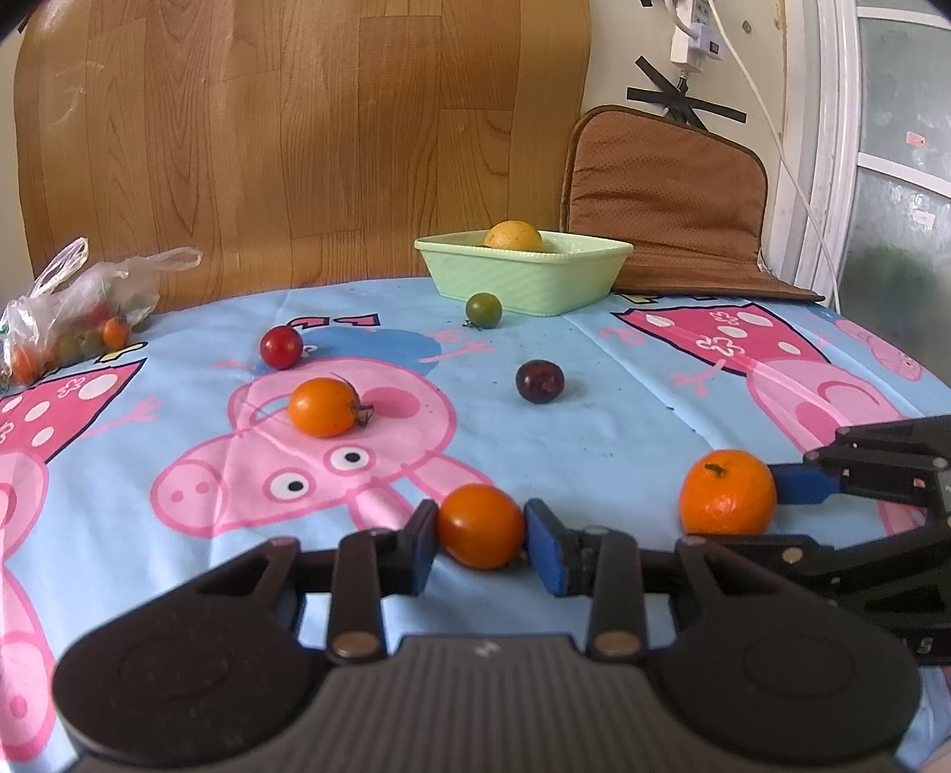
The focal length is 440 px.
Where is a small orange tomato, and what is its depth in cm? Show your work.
Pixel: (480, 524)
Opposite edges: (481, 484), (481, 569)
Apparent size = 569 - 484 = 85 px
Real size ~ 2.9 cm
Distance = focal length * real size / apparent size = 440 * 2.9 / 85 = 15.0 cm
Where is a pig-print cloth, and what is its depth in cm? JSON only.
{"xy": [134, 487], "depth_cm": 16.6}
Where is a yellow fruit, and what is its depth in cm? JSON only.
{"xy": [513, 234], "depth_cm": 43.3}
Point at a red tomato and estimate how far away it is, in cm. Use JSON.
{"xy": [282, 345], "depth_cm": 26.2}
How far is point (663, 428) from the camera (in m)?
0.225
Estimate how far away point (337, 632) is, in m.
0.061
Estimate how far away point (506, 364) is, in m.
0.281
